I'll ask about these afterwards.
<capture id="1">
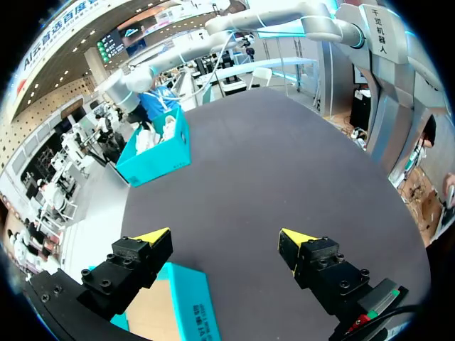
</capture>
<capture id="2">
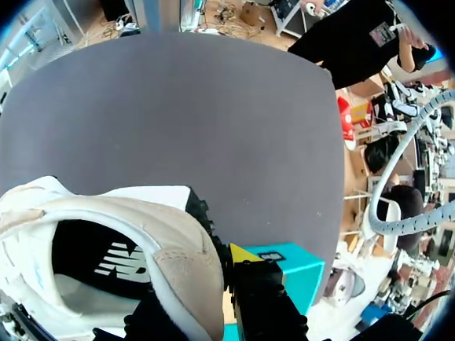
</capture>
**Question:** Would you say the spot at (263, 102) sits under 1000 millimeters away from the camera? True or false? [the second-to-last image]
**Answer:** True.

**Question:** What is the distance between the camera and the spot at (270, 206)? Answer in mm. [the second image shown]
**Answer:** It's 414 millimeters away.

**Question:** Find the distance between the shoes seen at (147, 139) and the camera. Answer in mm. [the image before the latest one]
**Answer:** The depth is 635 millimeters.

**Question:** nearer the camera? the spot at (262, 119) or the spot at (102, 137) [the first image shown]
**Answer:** the spot at (262, 119)

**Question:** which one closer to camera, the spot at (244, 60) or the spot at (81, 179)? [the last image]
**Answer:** Going with the spot at (81, 179).

